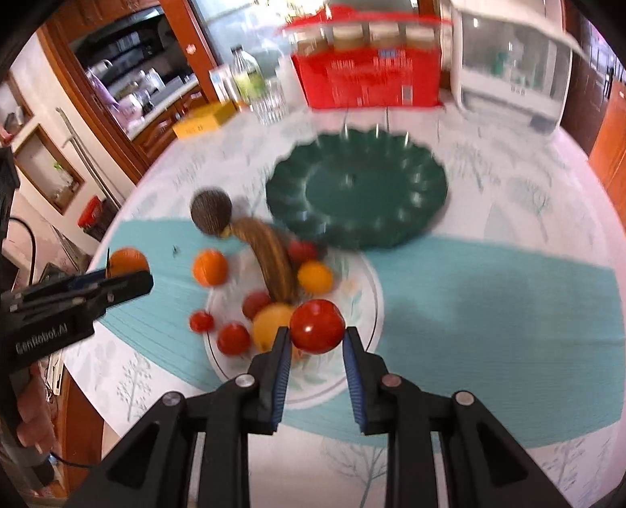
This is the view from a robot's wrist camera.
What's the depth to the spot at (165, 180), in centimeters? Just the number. 49.5
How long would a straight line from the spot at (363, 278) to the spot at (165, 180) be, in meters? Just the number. 0.514
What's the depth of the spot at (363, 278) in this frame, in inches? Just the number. 10.0
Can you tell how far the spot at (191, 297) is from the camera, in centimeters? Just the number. 29.2
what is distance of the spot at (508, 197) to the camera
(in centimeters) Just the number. 26.3
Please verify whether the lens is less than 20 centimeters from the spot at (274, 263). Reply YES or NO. NO
